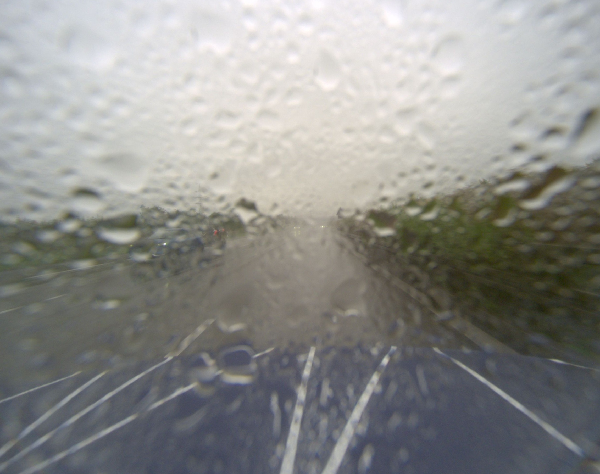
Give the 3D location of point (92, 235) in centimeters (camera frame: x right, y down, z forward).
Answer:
(-1697, -16, 2062)

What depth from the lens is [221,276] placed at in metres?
8.44

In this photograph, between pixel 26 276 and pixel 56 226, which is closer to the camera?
pixel 26 276

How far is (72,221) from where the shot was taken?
66.7 ft

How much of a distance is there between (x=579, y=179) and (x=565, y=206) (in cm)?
40

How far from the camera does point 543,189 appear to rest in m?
3.55

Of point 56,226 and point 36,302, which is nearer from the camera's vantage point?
point 36,302

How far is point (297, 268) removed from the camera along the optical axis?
25.2 ft

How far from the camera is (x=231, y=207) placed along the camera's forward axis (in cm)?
5481

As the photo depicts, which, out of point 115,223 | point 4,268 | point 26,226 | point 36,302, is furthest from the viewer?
point 115,223

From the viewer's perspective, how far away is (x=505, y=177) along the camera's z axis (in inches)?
147

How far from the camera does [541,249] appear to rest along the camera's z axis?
3178 millimetres

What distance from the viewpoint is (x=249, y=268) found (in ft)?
32.0

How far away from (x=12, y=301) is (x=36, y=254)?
43.0 ft

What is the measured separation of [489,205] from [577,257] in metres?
1.52

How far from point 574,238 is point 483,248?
113 cm

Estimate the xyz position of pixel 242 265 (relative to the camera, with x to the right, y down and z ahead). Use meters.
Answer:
(-2.48, 1.21, 10.55)

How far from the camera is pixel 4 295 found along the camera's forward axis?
7.15 metres

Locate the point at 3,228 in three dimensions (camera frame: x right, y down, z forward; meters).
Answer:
(-18.25, -0.60, 15.85)

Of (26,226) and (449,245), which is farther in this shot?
(26,226)

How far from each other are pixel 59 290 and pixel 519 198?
37.1ft

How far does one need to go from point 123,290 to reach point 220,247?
10.4m

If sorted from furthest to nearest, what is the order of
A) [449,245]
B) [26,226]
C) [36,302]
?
[26,226], [36,302], [449,245]
